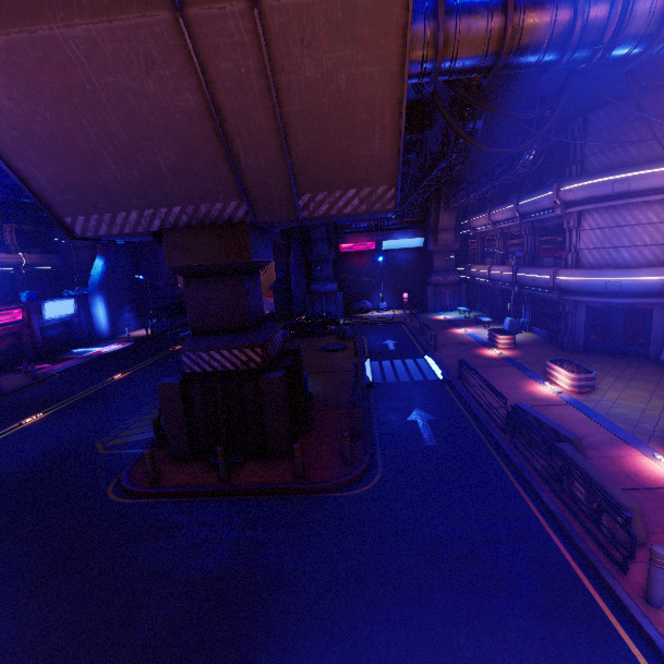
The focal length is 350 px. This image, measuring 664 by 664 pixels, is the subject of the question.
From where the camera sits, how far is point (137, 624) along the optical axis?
6.56 metres

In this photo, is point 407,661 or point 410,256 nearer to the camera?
point 407,661

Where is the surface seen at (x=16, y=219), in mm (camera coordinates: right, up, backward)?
(-21341, 7627, -23871)

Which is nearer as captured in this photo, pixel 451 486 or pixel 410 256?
pixel 451 486

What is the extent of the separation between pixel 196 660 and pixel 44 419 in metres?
15.7

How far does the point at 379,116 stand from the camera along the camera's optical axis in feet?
26.2

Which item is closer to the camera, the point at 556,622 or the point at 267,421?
the point at 556,622

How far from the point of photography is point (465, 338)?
24589 mm

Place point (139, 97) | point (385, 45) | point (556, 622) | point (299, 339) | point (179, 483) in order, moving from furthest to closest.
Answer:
1. point (299, 339)
2. point (179, 483)
3. point (139, 97)
4. point (385, 45)
5. point (556, 622)

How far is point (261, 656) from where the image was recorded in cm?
583

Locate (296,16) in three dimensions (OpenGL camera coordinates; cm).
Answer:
(-67, 595, -651)

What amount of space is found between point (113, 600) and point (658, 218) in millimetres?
23948

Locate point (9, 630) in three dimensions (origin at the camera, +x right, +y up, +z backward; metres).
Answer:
(-5.99, -5.55, -6.66)

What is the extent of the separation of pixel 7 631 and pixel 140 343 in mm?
29184

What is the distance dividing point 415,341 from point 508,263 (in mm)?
10405

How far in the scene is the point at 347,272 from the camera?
39.9m

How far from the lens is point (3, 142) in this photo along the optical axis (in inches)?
334

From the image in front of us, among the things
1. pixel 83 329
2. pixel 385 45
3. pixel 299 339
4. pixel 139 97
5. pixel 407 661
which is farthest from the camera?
pixel 83 329

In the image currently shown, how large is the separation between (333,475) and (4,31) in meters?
12.3

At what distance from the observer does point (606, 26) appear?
25.6ft

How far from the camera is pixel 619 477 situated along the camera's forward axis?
29.8 ft

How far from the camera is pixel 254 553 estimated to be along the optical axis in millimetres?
7916

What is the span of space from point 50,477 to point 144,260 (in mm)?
33606
